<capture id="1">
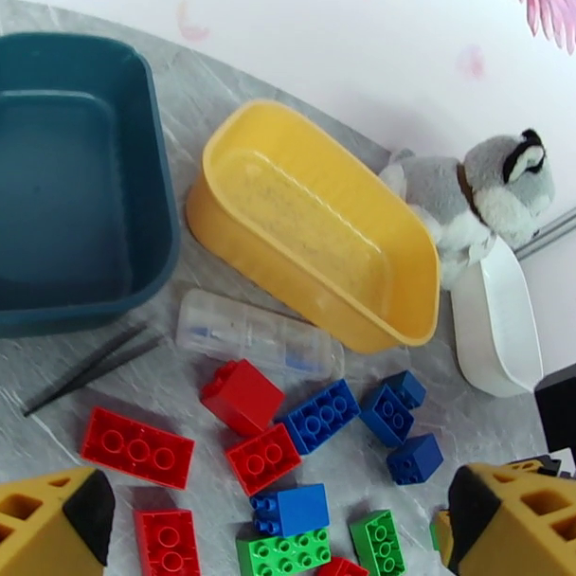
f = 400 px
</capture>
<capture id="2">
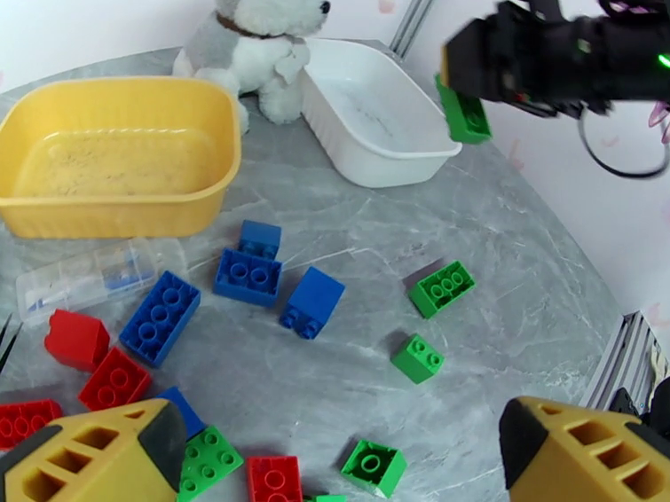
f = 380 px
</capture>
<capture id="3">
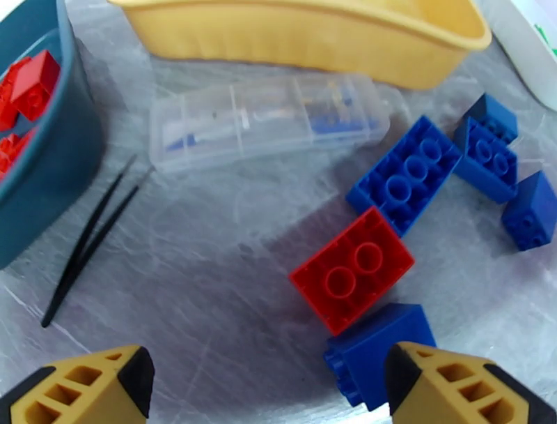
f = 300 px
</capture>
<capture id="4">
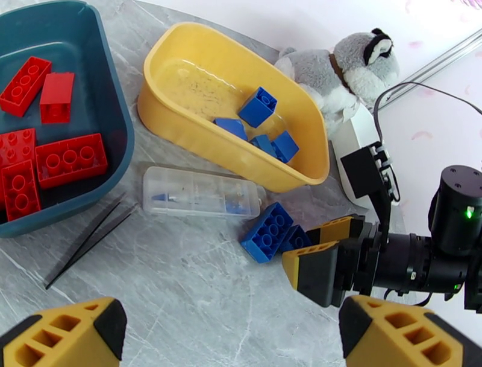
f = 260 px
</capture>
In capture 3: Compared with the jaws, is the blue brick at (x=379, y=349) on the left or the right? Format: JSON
{"result": "right"}
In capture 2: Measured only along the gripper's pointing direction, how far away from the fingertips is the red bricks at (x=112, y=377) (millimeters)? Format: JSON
{"result_mm": 74}
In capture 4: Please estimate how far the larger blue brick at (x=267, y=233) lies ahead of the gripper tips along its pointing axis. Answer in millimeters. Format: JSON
{"result_mm": 156}
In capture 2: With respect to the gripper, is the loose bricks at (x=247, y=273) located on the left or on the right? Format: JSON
{"result": "left"}
